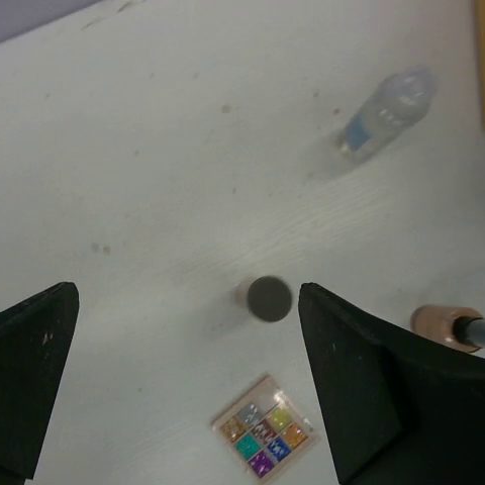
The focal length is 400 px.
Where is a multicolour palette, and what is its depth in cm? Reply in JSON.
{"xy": [262, 426], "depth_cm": 35.2}
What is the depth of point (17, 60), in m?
0.393
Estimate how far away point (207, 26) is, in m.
0.395
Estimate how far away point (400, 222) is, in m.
0.372
